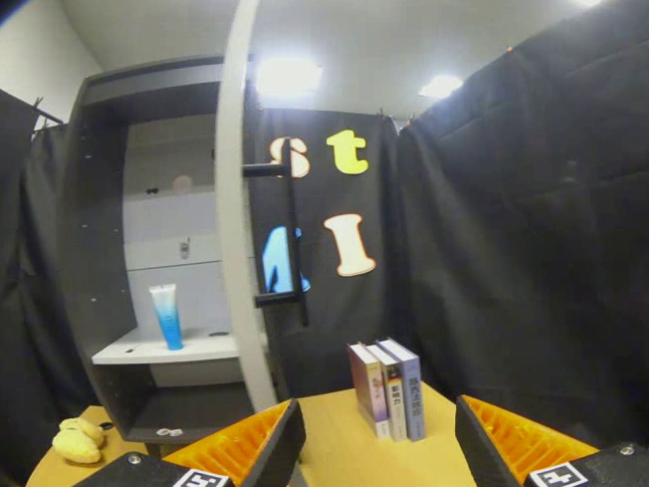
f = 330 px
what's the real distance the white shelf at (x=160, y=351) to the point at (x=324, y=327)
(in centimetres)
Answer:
Estimated: 87.0 cm.
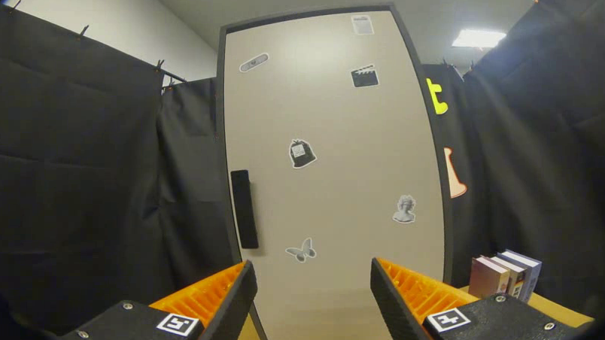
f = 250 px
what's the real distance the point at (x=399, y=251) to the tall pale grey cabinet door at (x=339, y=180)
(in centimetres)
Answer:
Estimated: 16.4 cm.
